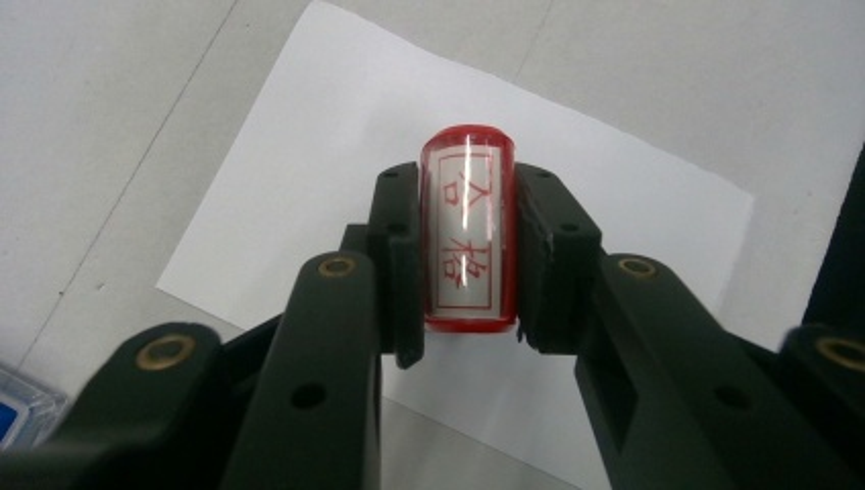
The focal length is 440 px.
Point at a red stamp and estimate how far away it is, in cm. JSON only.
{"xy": [466, 229], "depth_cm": 10.2}
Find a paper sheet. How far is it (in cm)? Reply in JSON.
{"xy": [307, 154], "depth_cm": 13.5}
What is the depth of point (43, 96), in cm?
13.6
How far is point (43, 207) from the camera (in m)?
0.13
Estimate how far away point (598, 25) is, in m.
0.14
